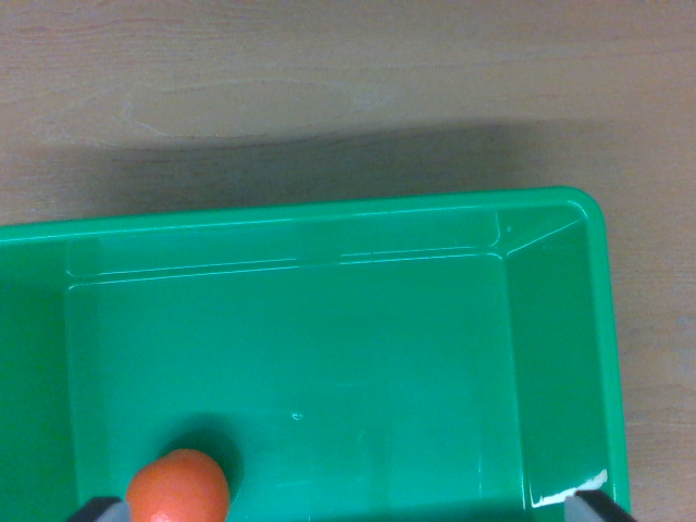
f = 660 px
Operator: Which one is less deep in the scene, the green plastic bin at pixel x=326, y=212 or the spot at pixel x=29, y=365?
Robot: the green plastic bin at pixel x=326, y=212
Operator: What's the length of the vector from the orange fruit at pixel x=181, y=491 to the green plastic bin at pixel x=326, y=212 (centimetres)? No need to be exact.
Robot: about 22 centimetres
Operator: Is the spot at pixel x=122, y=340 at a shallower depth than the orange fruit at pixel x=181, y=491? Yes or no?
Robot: no
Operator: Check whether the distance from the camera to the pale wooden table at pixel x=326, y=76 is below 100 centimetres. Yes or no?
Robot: yes
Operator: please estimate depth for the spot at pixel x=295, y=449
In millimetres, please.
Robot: about 520 millimetres
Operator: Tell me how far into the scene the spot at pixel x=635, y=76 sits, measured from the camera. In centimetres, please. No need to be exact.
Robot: about 54 centimetres
